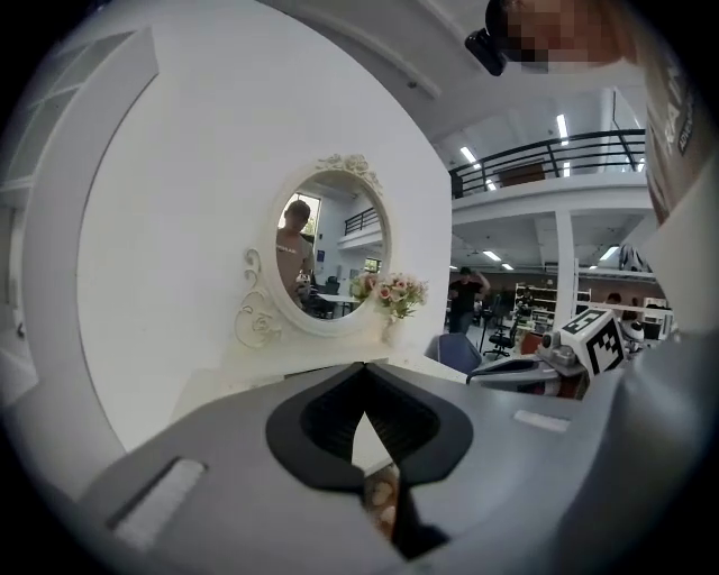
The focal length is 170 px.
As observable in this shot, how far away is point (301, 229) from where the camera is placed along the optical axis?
0.538m

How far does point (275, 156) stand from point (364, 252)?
488mm

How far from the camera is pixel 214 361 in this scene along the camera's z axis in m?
0.407

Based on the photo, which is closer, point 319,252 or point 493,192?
point 319,252

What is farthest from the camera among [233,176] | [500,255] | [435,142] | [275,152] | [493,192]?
[500,255]

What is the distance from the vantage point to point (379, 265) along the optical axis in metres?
0.733

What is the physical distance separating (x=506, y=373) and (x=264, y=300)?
0.558 m

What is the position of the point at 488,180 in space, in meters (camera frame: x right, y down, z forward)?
(2.337, -1.915, 2.377)

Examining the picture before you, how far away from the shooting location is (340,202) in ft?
2.013

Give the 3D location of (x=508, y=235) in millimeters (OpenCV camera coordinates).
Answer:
(3208, -1070, 2915)

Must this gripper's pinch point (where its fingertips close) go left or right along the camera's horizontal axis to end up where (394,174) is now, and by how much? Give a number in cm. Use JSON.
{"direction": "right", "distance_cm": 15.7}

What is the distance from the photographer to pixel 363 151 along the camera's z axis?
2.008 feet

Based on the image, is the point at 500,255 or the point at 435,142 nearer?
the point at 435,142

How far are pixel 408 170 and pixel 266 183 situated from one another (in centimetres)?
70.9

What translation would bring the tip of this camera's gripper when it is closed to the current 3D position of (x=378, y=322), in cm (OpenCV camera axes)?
(6.6, 11.0, 59.4)

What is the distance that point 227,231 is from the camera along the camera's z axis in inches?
16.35

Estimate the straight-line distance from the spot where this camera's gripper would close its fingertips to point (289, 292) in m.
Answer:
0.476

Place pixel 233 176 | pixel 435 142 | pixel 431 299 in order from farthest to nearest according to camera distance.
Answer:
pixel 435 142 → pixel 431 299 → pixel 233 176

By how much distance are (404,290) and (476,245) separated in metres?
4.517

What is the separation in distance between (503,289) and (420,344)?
18.415 ft

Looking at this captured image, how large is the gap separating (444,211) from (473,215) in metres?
2.090

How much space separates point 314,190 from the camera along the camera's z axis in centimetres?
54.0

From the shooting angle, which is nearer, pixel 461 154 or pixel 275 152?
pixel 275 152

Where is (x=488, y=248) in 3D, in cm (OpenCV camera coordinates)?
(342.5, -96.0, 387.8)

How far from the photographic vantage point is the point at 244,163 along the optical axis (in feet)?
1.338

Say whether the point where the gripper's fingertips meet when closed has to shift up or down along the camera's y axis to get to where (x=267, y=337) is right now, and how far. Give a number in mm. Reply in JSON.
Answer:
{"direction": "down", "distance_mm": 111}

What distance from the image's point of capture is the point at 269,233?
0.454m
